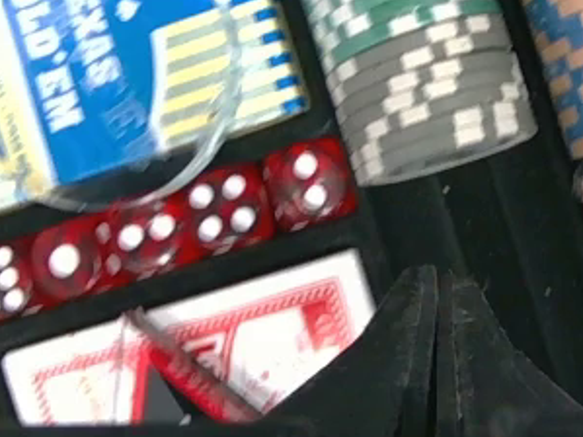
Note to self: check how much farther pixel <131, 375> is from the camera than pixel <505, 393>. Measure in inches.
Answer:
4.5
From the camera's point of view, is pixel <127, 348> more than 3 inches away?
Answer:
yep
Not the pixel distance, the real one: how far is pixel <248, 291> from pixel <275, 281> (inches)?
Answer:
0.3
Please report the distance between the lens and pixel <248, 291>. Measure in inches.
Answer:
7.7
Determine the distance from pixel <131, 375> to pixel <505, 393>. Measure in inches.
Answer:
5.0
Tell me how far into the scene pixel <371, 274> sits, measured from the camera. Measure in inches.
Answer:
7.4
